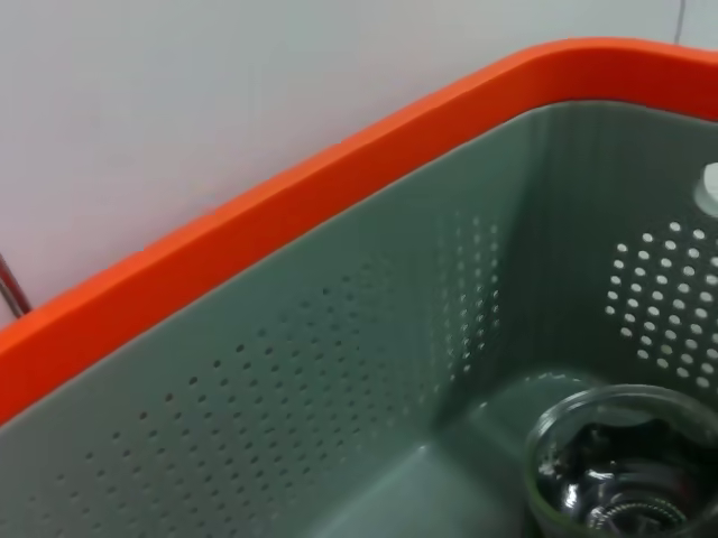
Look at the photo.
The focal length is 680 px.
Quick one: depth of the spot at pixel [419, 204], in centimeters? roughly 27.7 cm
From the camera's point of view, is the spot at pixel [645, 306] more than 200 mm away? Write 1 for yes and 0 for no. 1
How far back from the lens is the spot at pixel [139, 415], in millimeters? roughly 234 mm
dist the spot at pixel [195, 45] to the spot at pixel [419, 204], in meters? roughly 0.106 m
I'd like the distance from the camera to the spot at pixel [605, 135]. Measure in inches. roughly 11.5 in
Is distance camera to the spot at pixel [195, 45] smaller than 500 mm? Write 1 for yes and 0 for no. 1
